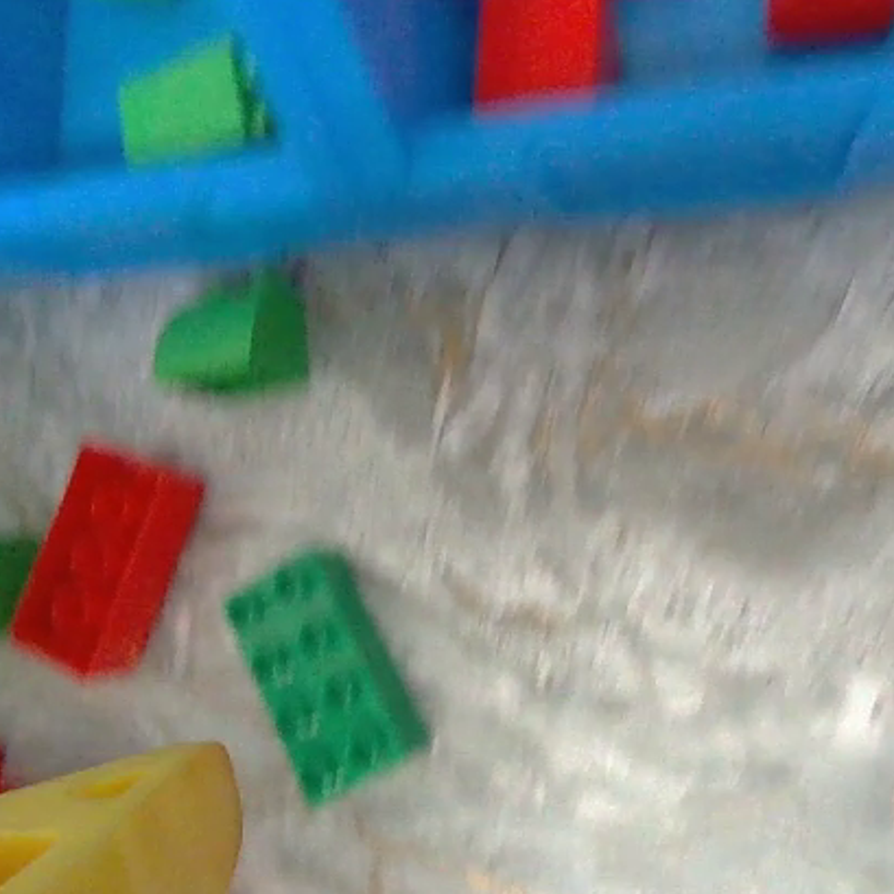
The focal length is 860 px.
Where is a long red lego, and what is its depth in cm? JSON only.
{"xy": [108, 560], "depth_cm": 24.6}
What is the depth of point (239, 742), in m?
0.25
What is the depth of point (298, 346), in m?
0.26
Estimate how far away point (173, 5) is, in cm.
28.3
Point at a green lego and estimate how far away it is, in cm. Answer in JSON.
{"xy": [346, 718], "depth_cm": 22.6}
